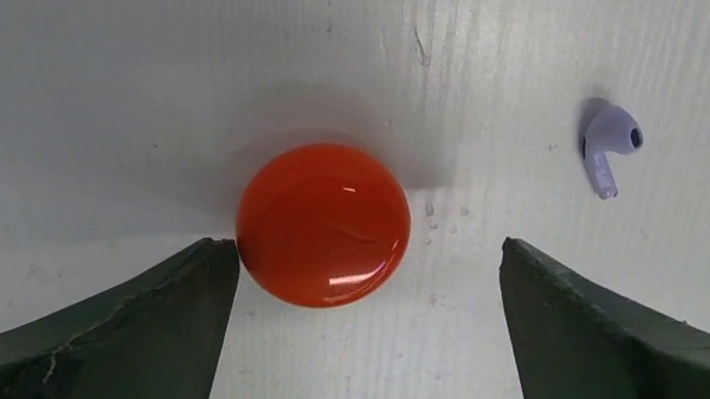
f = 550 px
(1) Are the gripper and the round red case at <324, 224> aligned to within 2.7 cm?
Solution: Yep.
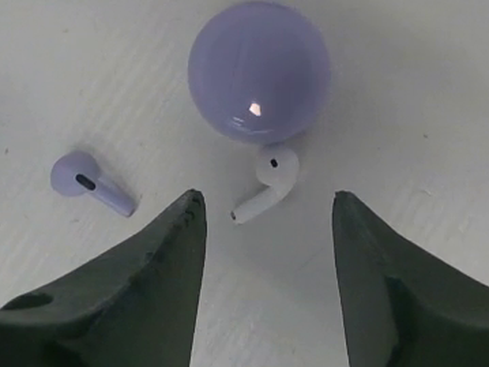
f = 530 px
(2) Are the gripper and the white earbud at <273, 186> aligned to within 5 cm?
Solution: Yep.
